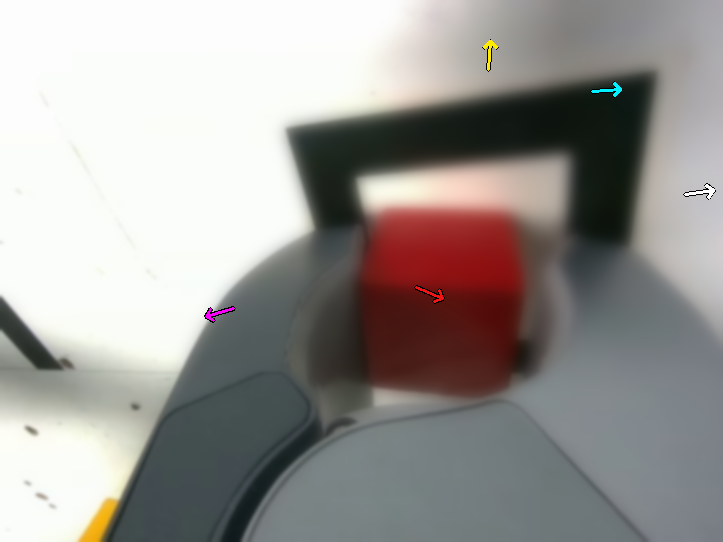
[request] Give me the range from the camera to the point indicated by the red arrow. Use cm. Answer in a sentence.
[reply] The camera is separated from the point indicated by the red arrow by 10.8 cm.
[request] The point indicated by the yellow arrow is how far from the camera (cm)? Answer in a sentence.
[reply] In this image, the depth of the point indicated by the yellow arrow is roughly 10.8 cm.
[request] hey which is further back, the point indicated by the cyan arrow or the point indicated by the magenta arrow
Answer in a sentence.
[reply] Of the point indicated by the cyan arrow and the point indicated by the magenta arrow, the one sitting further away is the point indicated by the magenta arrow.
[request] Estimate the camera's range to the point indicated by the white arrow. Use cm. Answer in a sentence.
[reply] In this image, the depth of the point indicated by the white arrow is roughly 11.8 cm.
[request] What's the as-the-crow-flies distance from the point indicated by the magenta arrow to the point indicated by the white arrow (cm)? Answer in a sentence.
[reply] The vector from the point indicated by the magenta arrow to the point indicated by the white arrow has a length of 18.1 cm.
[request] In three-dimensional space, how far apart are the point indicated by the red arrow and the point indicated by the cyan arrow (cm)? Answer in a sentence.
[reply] The distance from the point indicated by the red arrow to the point indicated by the cyan arrow is 6.8 cm.
